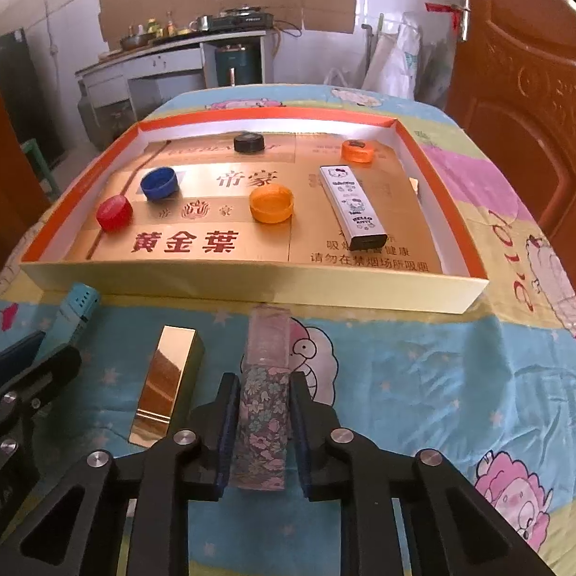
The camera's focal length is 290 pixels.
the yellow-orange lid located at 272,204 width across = 0.030 m
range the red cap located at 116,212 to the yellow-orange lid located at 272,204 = 0.120 m
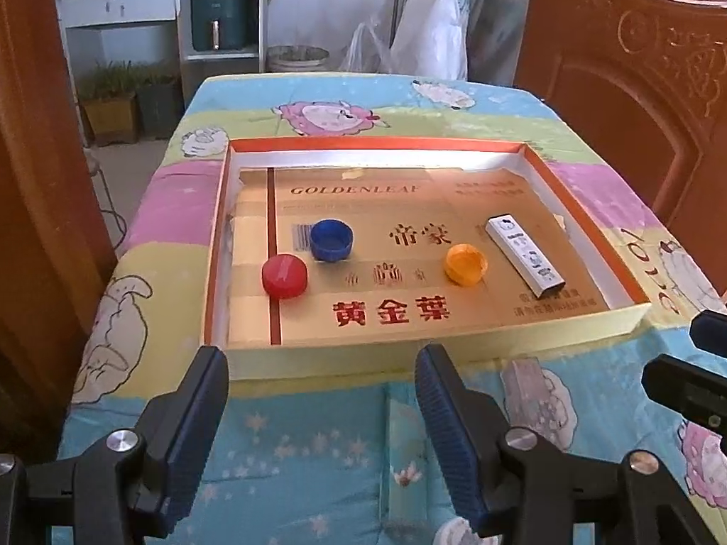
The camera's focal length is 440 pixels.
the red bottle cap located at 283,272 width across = 0.030 m
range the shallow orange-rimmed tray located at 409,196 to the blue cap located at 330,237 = 0.102 m
